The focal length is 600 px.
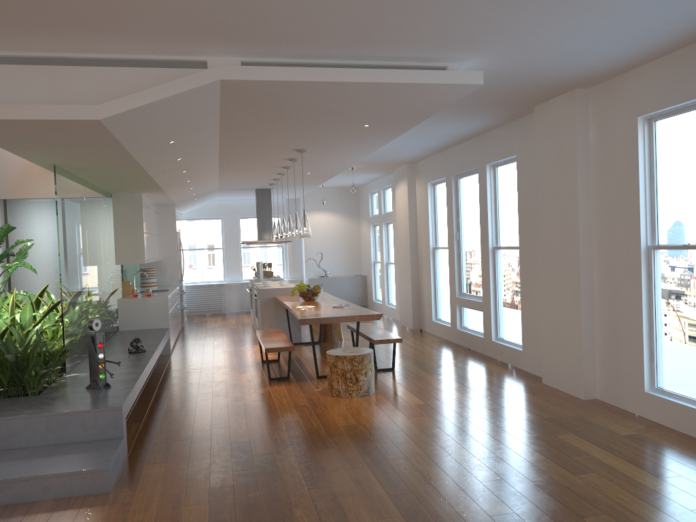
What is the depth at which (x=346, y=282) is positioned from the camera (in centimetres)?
1322

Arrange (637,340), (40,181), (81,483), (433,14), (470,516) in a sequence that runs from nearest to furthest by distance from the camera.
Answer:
(470,516), (433,14), (81,483), (637,340), (40,181)

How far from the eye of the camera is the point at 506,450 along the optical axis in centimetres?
410

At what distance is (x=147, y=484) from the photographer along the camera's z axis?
3748 millimetres

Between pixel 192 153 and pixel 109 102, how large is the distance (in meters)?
2.43

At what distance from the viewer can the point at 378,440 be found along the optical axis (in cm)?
442

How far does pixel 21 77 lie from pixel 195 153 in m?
2.53

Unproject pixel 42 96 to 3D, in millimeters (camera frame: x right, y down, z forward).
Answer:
(-1893, -1021, 3734)

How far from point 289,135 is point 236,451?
3.04 metres

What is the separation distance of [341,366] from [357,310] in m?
1.09

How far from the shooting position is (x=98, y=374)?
15.7 feet

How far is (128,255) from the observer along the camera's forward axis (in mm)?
8325

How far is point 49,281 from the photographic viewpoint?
872cm

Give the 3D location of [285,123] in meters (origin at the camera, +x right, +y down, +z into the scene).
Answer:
(-0.55, -1.21, 5.29)

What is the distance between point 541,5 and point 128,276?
781 centimetres

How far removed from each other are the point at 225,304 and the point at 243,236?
5.22ft

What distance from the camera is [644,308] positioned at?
4678 mm

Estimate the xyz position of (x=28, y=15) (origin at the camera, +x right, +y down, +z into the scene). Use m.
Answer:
(-1.67, -1.28, 3.15)

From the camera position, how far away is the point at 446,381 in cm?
616

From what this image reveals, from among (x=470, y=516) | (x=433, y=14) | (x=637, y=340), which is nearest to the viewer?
(x=470, y=516)

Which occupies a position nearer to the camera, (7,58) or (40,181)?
(7,58)

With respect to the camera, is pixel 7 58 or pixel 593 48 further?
pixel 593 48

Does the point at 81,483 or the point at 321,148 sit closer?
the point at 81,483
